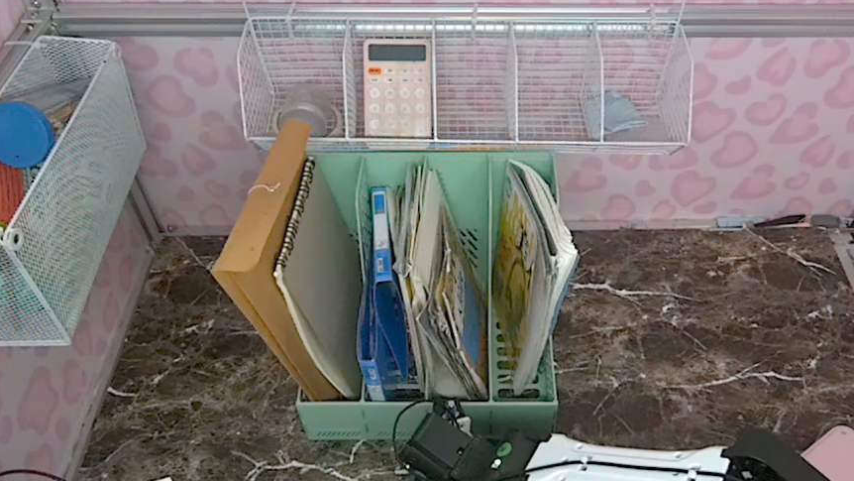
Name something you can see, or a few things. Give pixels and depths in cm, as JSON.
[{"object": "brown folder", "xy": [245, 268], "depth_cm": 73.7}, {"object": "white mesh side basket", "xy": [37, 294], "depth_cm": 75.7}, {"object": "white calculator in basket", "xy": [397, 71], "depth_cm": 95.3}, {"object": "grey spiral notebook", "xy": [320, 297], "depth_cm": 85.8}, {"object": "blue folder", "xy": [384, 339], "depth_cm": 95.2}, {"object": "blue round lid", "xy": [21, 137], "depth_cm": 76.0}]
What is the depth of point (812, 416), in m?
1.006
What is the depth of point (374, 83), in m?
0.961
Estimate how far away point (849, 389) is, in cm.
102.9
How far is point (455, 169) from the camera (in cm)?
94.9
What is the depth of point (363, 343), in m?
0.885
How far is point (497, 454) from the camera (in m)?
0.676
